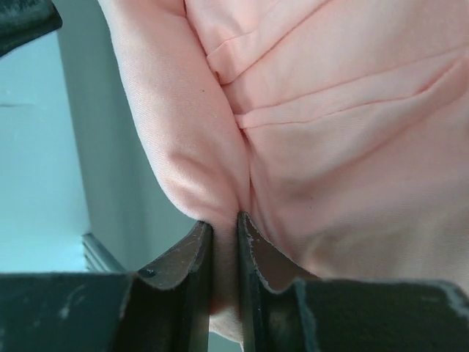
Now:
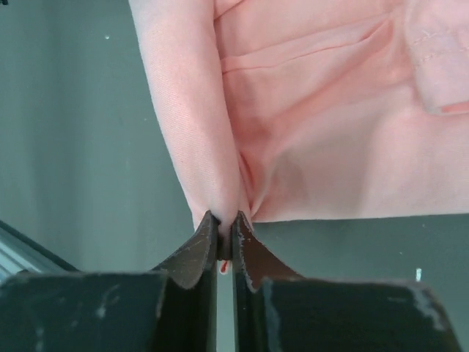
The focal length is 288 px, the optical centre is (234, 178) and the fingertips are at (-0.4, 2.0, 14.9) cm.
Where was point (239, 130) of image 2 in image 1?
[271, 192]
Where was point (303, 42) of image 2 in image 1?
[344, 92]
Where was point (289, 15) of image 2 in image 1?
[326, 57]
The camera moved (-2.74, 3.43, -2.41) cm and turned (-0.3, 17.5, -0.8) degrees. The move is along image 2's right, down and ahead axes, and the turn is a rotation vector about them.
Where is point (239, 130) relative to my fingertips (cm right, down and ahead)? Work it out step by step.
Match in image 1: (271, 192)
Lens distortion: small
With the camera's turn undone = (271, 192) rotated by (0.3, -17.5, 0.8) degrees = (182, 190)
Disparity in y = 190 − 130 = 60 px
Pixels from centre = 190 − 178 = 12 px
Depth = (focal length × move down − pixels from centre × move ahead) / disparity = (288 × 3.43 − 12 × (-2.41)) / 60 = (987.84 − (-28.92)) / 60 = 1016.76 / 60 = 16.9 cm
Right of the camera = (x − centre x) × depth / focal length = (239 − 234) × 16.9 / 288 = 0.3 cm
Down from the camera = (y − centre y) × depth / focal length = (130 − 178) × 16.9 / 288 = -2.8 cm
From the fingertips = (right, down, depth) − fingertips = (0.3, -2.8, 16.9) − (-0.4, 2.0, 14.9) = (0.7, -4.8, 2.0) cm
Between the fingers? no
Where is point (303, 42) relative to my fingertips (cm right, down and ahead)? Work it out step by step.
Match in image 1: (344, 92)
Lens distortion: small
With the camera's turn undone = (344, 92) rotated by (0.3, -17.5, 0.8) degrees = (252, 97)
Disparity in y = 97 − 42 = 55 px
Pixels from centre = 97 − 178 = -81 px
Depth = (focal length × move down − pixels from centre × move ahead) / disparity = (288 × 3.43 − (-81) × (-2.41)) / 55 = (987.84 − 195.21) / 55 = 792.63 / 55 = 14.4 cm
Right of the camera = (x − centre x) × depth / focal length = (303 − 234) × 14.4 / 288 = 3.5 cm
Down from the camera = (y − centre y) × depth / focal length = (42 − 178) × 14.4 / 288 = -6.8 cm
From the fingertips = (right, down, depth) − fingertips = (3.5, -6.8, 14.4) − (-0.4, 2.0, 14.9) = (3.9, -8.8, -0.5) cm
Between the fingers? no
